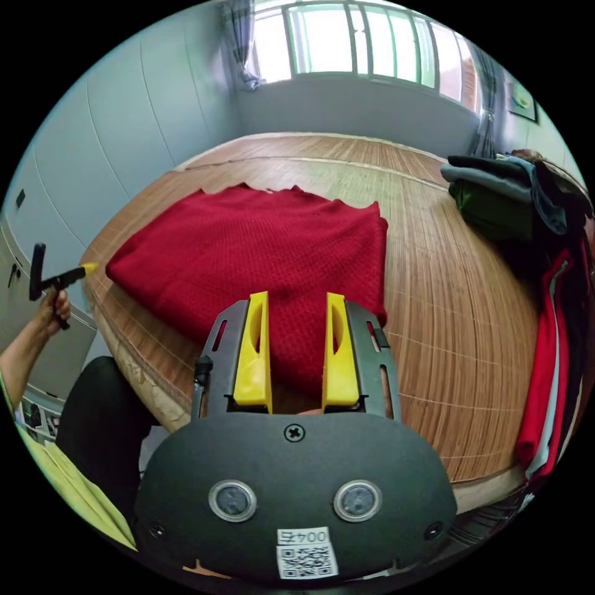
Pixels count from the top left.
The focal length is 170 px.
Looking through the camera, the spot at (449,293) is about 10 in away.
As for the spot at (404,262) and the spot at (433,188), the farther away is the spot at (433,188).
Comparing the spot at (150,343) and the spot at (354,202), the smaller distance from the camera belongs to the spot at (150,343).
